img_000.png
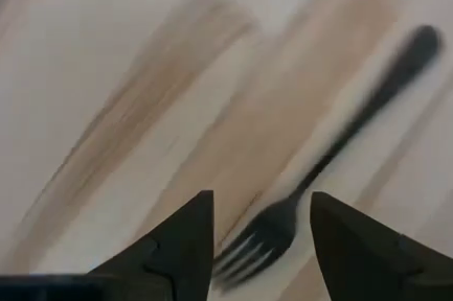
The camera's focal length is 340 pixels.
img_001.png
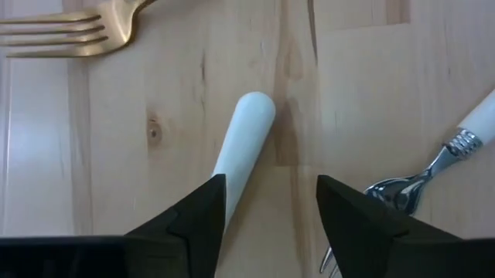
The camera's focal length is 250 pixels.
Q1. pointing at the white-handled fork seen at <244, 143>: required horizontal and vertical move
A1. 13 millimetres to the left and 16 millimetres up should do it.

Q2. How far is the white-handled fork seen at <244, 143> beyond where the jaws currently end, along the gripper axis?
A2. Approx. 10 millimetres.

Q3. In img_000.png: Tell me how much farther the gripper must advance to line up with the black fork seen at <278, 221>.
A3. 49 millimetres or so.

